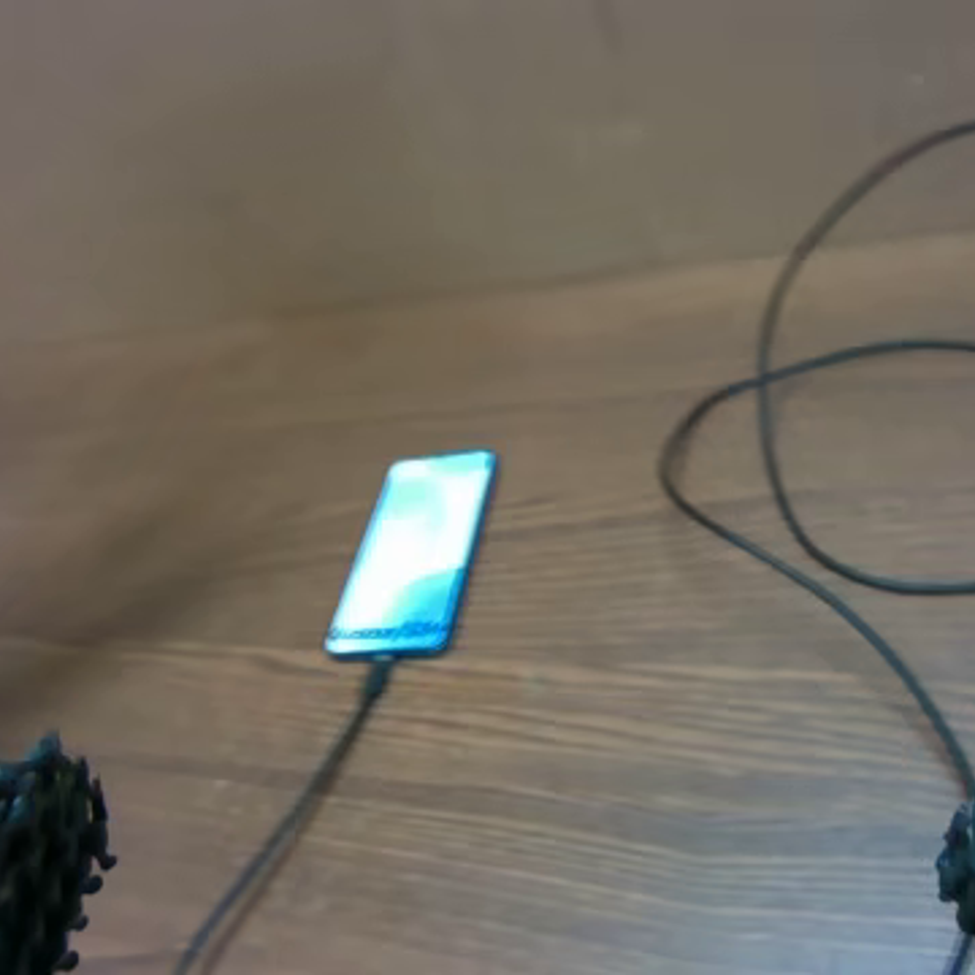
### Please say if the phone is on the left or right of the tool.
In the photo, the phone is found to the left of the gripper.

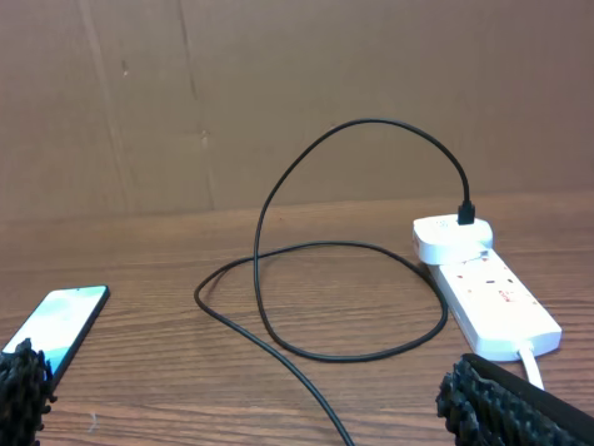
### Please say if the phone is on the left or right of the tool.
In the photo, the phone is found to the left of the gripper.

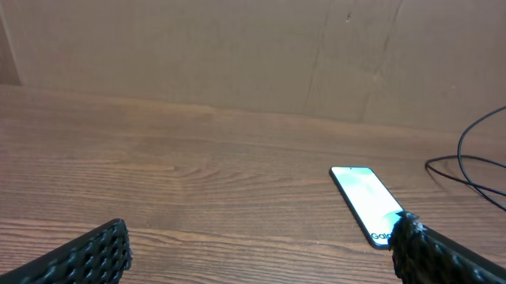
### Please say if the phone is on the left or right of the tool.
In the photo, the phone is found to the right of the gripper.

